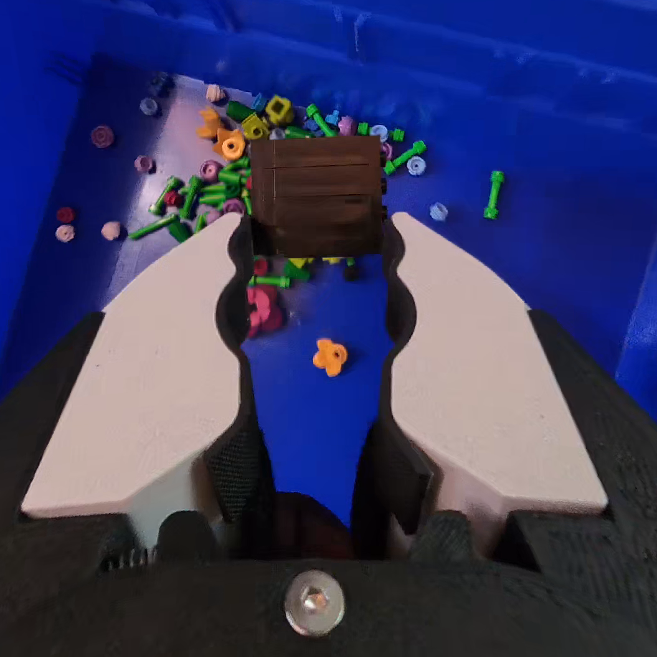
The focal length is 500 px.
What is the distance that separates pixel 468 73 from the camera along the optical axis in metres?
0.149

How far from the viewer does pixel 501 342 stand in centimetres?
8.7

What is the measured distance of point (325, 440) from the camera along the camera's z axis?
0.735ft

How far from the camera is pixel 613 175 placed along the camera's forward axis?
0.618 ft

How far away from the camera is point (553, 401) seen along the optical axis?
0.078 metres

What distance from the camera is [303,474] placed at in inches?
8.93

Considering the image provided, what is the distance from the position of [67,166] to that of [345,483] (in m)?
0.192

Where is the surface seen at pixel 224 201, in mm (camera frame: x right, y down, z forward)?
(-47, -57, 216)

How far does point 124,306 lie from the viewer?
94 millimetres

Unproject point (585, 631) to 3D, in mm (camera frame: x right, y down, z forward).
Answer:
(24, 28, 52)

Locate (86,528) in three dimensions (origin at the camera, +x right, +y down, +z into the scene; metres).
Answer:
(-0.029, 0.023, 0.063)

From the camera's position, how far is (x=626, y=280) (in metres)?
0.203

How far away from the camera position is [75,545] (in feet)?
0.203

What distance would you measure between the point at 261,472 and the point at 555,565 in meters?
0.173
